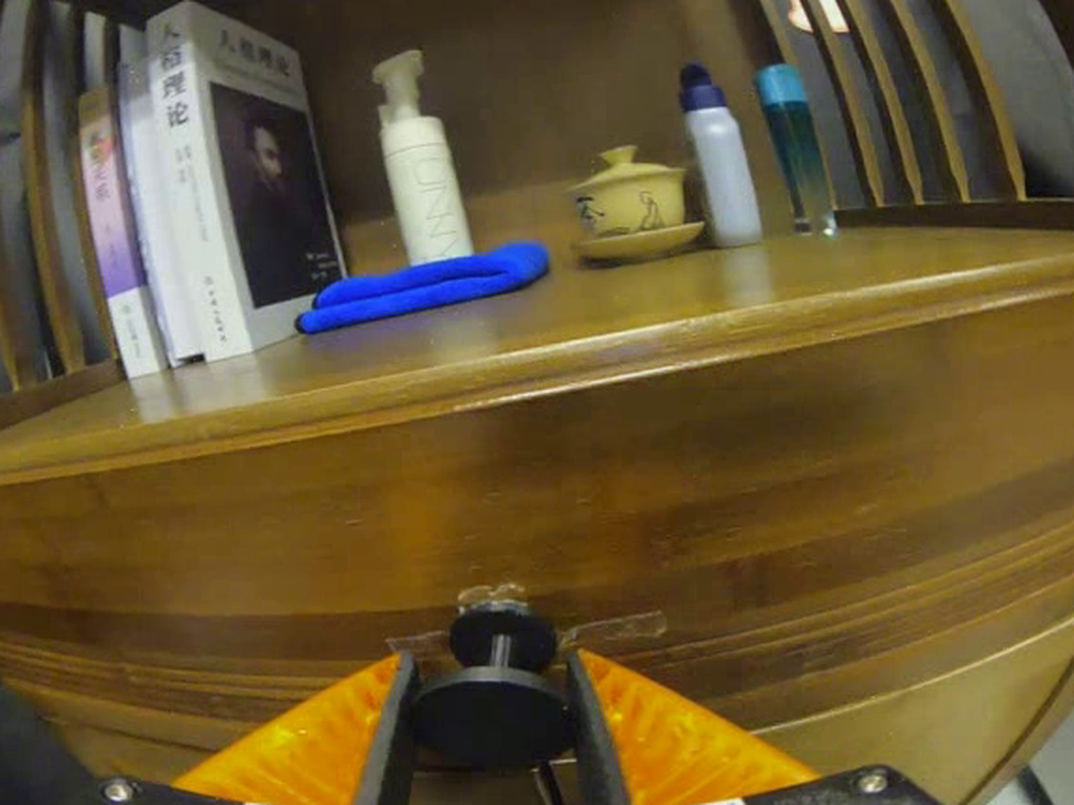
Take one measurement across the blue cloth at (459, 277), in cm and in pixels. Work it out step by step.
Real size ≈ 19.3 cm
Edge pixels: (307, 310), (547, 259)
Apparent size = √((547 − 307)² + (310 − 259)²) = 245 px
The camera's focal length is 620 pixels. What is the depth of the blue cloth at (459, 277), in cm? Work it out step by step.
Distance = focal length × real size ÷ apparent size = 620 × 19.3 ÷ 245 = 48.8 cm
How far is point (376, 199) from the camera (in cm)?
60.6
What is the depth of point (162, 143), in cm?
38.1
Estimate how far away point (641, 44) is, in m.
0.52
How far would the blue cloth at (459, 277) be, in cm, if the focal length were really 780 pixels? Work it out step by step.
Distance = focal length × real size ÷ apparent size = 780 × 19.3 ÷ 245 = 61.4 cm
